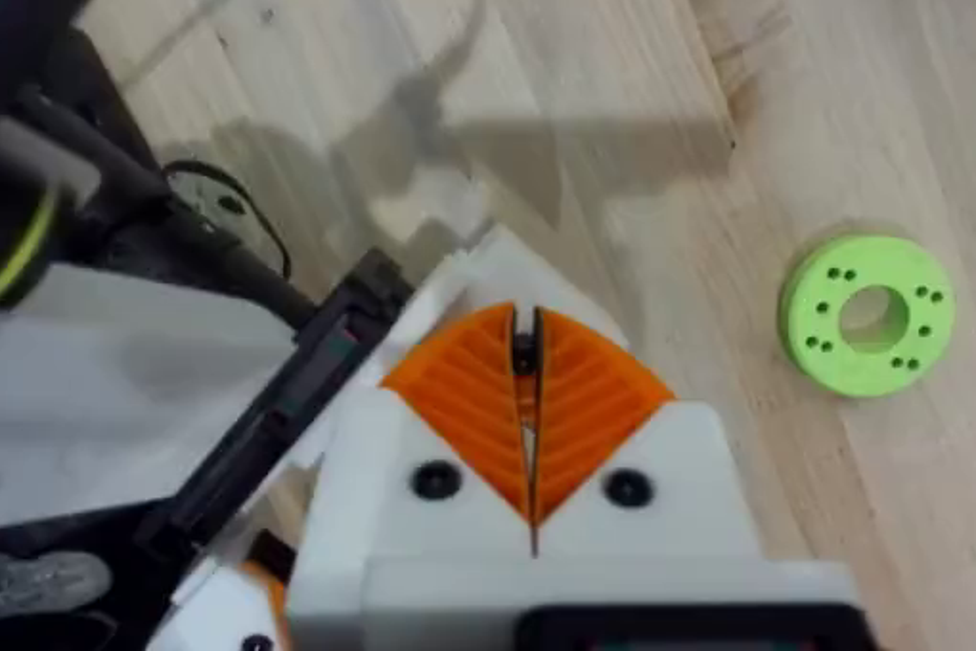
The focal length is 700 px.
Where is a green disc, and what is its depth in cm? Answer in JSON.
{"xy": [867, 351], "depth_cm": 37.9}
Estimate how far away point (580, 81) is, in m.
0.365
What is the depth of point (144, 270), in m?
0.190
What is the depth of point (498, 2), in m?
0.357
